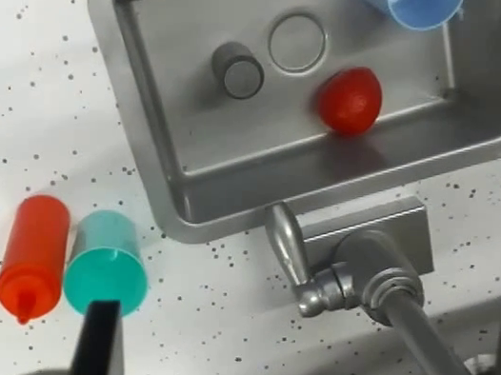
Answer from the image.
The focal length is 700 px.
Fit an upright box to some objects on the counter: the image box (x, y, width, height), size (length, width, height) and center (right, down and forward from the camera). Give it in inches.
teal plastic cup: [63, 210, 85, 106], [1.8, 1.3, 2.9], [-3.3, 1.5, 16.1] in

